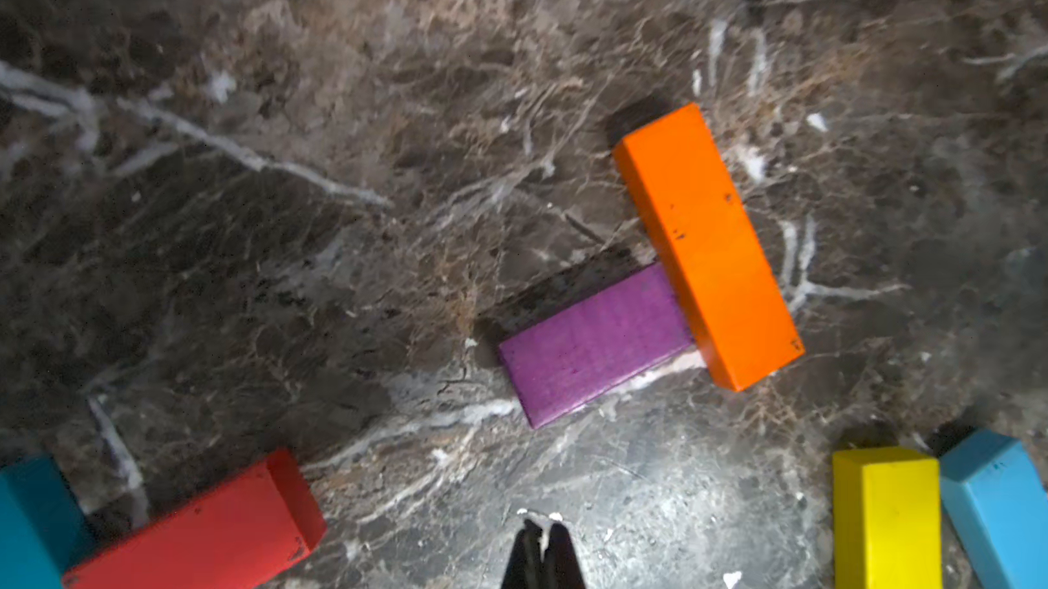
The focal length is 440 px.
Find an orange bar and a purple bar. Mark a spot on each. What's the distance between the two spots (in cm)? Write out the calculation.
Orange bar: pixel (708, 243), depth ≈ 14.4 cm
Purple bar: pixel (591, 340), depth ≈ 13.9 cm
Difference across the image ≈ 4.9 cm
Depth difference = 14.4 − 13.9 = 0.5 cm
Total distance = √(difference across the image² + depth difference²) = √(4.9² + 0.5²) = 4.9 cm
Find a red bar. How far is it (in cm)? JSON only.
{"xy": [194, 557], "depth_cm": 12.4}
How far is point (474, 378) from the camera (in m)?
0.149
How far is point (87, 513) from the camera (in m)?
0.134
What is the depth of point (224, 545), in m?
0.125
